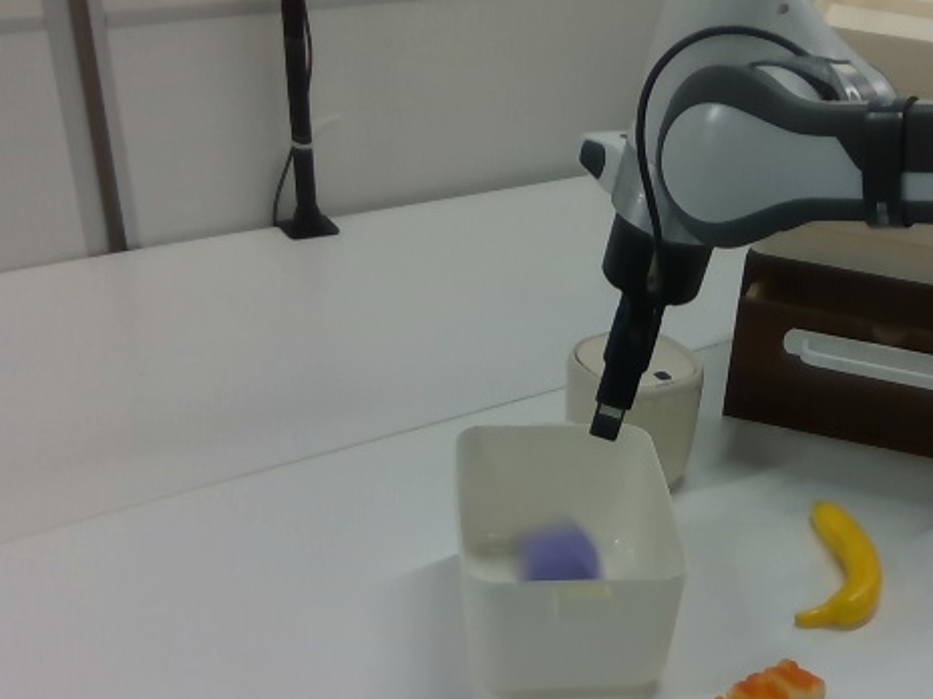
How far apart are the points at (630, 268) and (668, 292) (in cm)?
3.2
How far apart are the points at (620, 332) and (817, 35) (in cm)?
23.6
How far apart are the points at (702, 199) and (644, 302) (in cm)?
18.4
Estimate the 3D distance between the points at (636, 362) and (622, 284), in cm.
5.8
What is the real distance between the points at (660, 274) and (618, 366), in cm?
7.1
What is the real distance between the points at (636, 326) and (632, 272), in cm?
3.9
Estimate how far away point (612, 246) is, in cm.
87.2
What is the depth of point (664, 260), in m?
0.854
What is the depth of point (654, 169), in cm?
81.2
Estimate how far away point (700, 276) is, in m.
0.879
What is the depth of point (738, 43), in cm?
75.7
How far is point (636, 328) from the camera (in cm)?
87.4
